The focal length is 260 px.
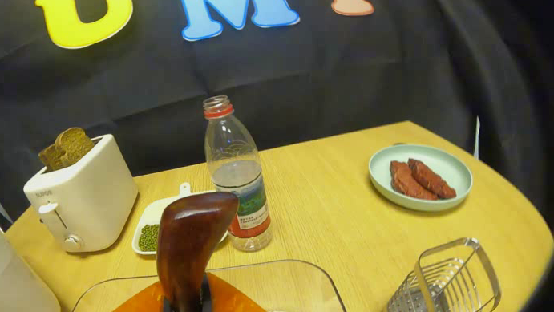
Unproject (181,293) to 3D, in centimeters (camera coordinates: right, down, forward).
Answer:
(-3.7, 6.9, 9.3)

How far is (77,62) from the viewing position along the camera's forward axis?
505mm

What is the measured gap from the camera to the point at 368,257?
285mm

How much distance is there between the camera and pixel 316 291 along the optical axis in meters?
0.248

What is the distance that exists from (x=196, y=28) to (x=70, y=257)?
663 mm

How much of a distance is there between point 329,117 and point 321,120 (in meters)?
0.028

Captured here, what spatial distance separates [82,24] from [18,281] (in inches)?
28.44

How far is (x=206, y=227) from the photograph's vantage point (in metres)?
0.086

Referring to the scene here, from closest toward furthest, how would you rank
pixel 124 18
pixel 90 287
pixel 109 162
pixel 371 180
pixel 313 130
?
pixel 90 287
pixel 109 162
pixel 371 180
pixel 124 18
pixel 313 130

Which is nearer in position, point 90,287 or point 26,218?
point 90,287

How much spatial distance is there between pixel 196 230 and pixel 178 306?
52mm

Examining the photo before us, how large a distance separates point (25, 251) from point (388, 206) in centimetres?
68.7

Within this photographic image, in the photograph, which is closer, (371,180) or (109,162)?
(109,162)

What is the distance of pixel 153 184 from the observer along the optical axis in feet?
1.747

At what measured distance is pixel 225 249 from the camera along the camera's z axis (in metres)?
0.329

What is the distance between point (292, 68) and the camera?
67.0 centimetres

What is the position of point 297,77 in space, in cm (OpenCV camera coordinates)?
(7.0, -24.0, 68.3)

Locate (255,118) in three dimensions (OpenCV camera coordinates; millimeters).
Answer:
(-56, -116, 701)

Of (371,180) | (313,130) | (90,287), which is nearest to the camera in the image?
(90,287)

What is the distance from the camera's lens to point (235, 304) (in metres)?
0.101

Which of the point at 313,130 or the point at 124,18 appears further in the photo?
the point at 313,130

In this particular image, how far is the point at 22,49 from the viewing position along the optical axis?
0.415 metres

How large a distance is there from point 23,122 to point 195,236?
84.6cm
